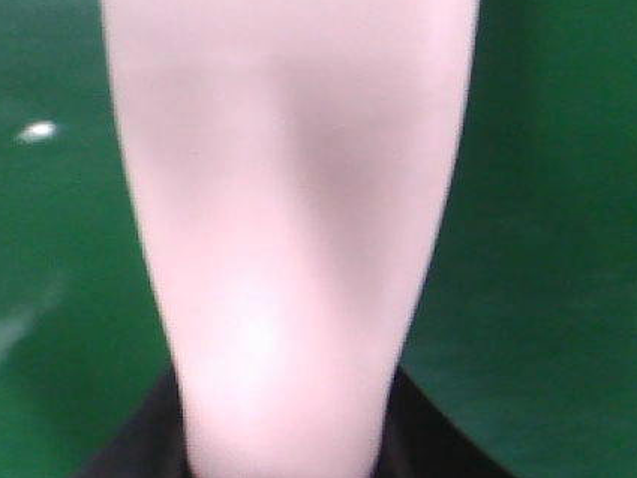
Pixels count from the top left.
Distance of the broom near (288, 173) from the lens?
8.3 centimeters
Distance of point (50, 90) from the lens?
13.1 centimeters
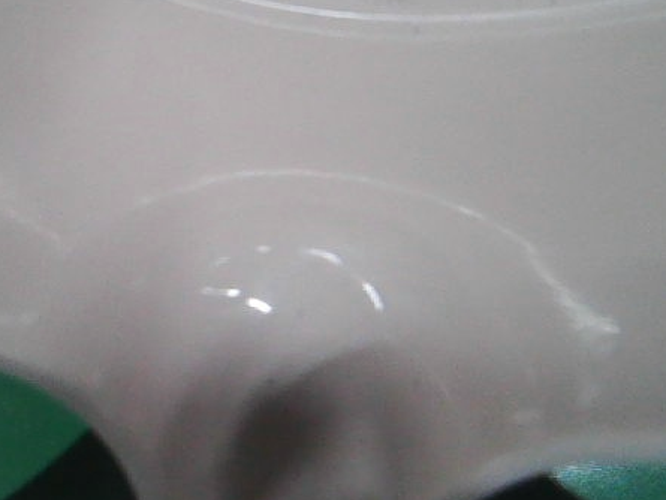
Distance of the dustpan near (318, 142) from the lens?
11.7 centimeters
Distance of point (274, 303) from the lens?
10.3 centimeters
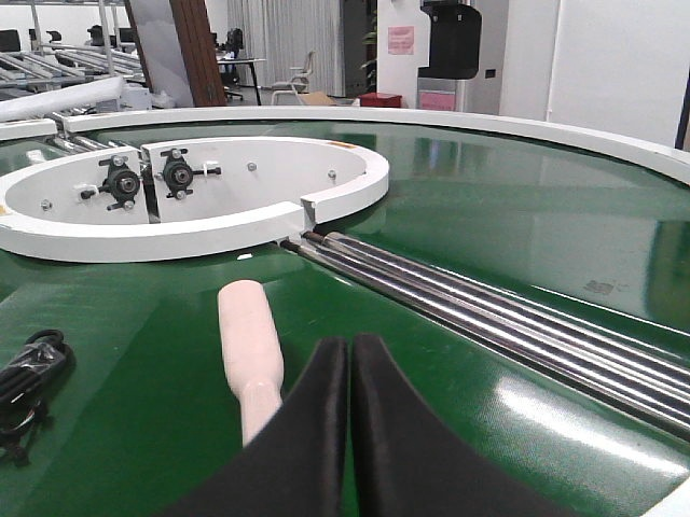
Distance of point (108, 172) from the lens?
101.5 centimeters
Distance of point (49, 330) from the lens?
45.2 centimeters
